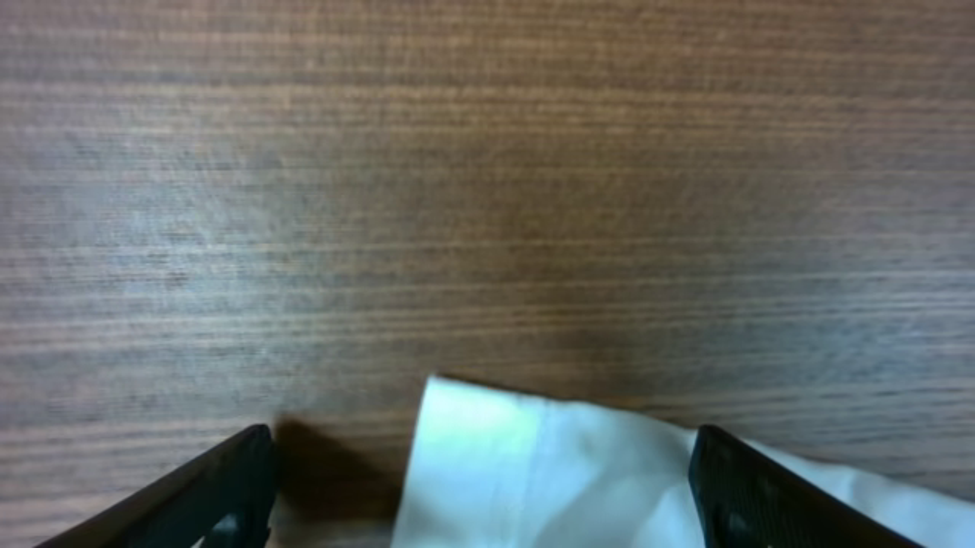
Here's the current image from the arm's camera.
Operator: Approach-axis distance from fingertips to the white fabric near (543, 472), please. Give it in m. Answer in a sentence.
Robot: In the gripper's forward direction, the gap from the tips to the white fabric near (543, 472) measures 0.006 m.
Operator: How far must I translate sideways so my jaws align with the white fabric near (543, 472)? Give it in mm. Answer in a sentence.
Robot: Taken left-right from the claw, the white fabric near (543, 472) is located 13 mm to the right.
